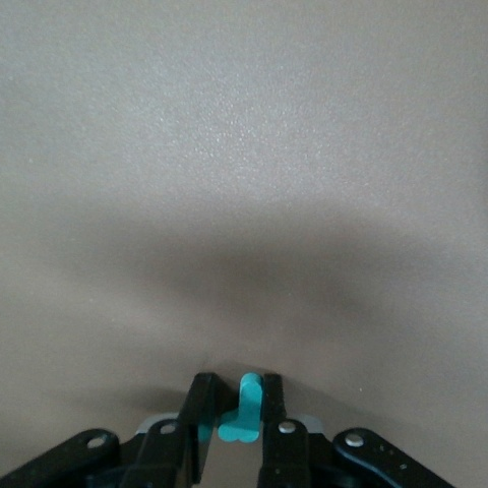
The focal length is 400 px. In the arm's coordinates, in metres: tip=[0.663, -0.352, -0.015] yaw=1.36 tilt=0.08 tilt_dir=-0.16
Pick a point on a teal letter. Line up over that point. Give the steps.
Teal letter: at (243, 409)
Spot straight below the gripper: (238, 397)
Offset right in the picture ≈ 0.002 m
Offset up in the picture ≈ 0.005 m, ignoring height (the point only appears below the landing spot because of the viewpoint)
Picture right, in the arm's axes = (cos(yaw), sin(yaw)) = (cos(1.36), sin(1.36)) = (0.209, 0.978)
Picture up, in the arm's axes = (-sin(yaw), cos(yaw)) = (-0.978, 0.209)
Move = offset right × picture right + offset up × picture up = 0.002 × (0.209, 0.978) + 0.005 × (-0.978, 0.209) = (-0.004, 0.003) m
New position = tip + move = (0.663, -0.352) + (-0.004, 0.003) = (0.659, -0.349) m
Distance to move = √((-0.004)² + 0.003²) = 0.005 m
Already lined up (within 0.02 m)? 0.005 < 0.02, so yes
